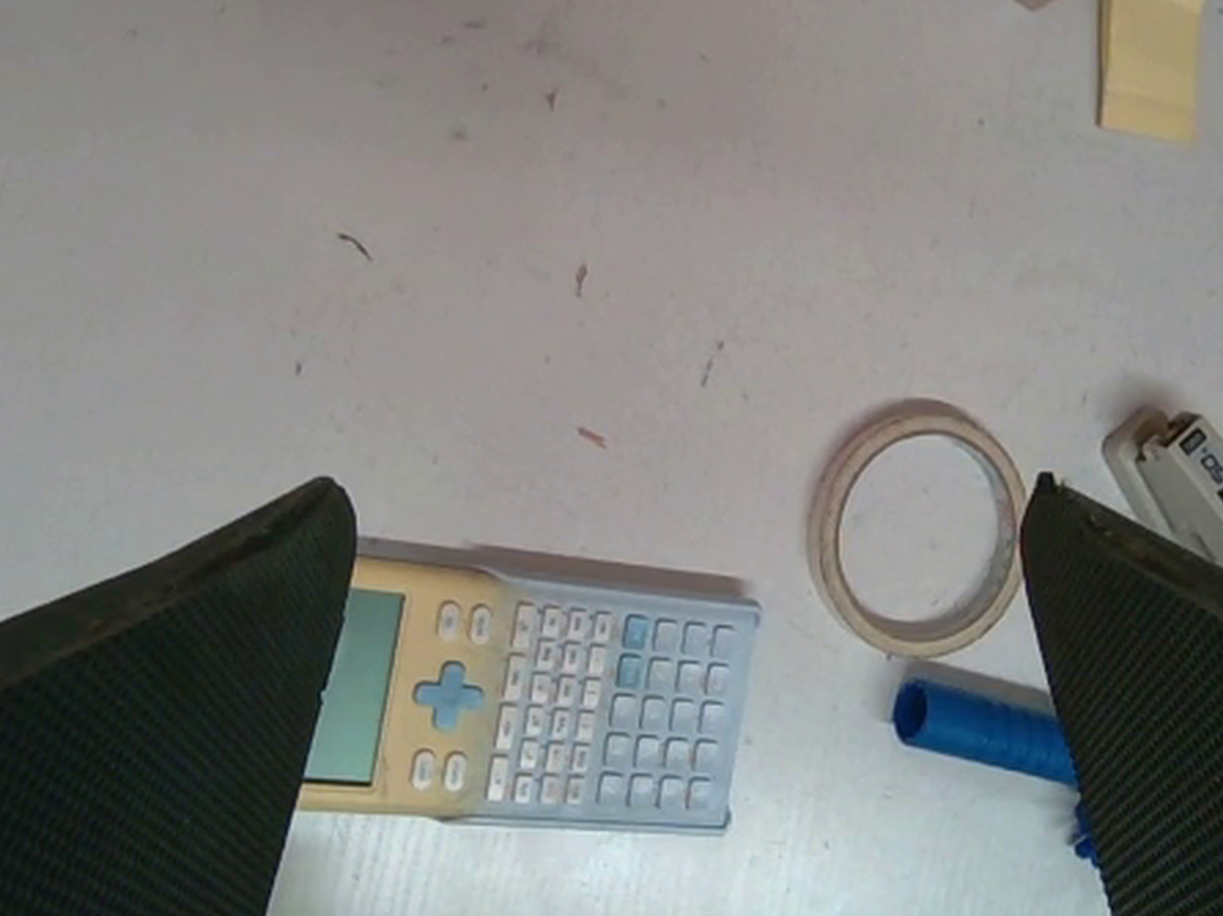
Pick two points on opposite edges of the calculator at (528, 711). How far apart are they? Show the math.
Real span ≈ 7.8 cm
Edges: (516, 823), (544, 581)
Apparent span = √((544 − 516)² + (823 − 581)²) = 244 px
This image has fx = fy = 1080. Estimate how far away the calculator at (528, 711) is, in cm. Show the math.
Depth = focal length × real span / apparent span = 1080 × 7.8 / 244 = 34.5 cm
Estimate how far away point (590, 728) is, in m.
0.354
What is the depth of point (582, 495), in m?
0.371
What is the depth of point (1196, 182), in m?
0.470
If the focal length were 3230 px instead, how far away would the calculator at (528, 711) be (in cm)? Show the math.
Depth = focal length × real span / apparent span = 3230 × 7.8 / 244 = 103.3 cm
